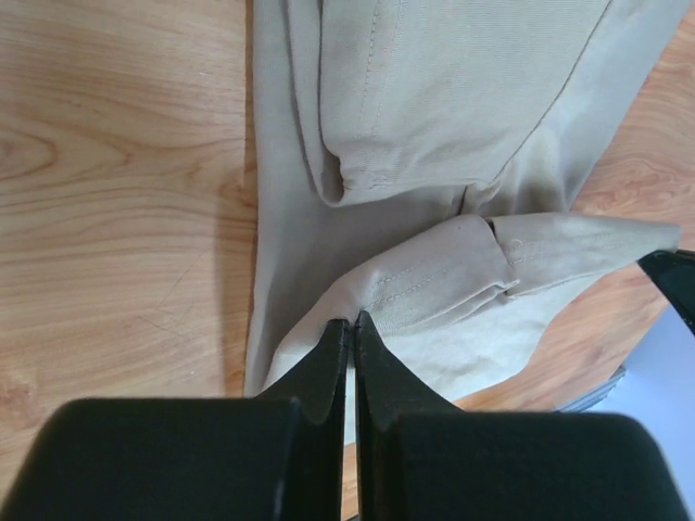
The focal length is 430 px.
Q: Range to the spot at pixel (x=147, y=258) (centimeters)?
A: Depth: 15.0 centimeters.
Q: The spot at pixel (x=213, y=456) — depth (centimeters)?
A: Maybe 3.1 centimeters.
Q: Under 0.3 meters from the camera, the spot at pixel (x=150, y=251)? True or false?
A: True
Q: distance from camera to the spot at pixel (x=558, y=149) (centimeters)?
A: 22.3 centimeters or so.
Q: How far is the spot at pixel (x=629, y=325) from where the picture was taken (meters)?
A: Roughly 0.586 meters.
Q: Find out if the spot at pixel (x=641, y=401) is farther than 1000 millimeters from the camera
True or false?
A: False
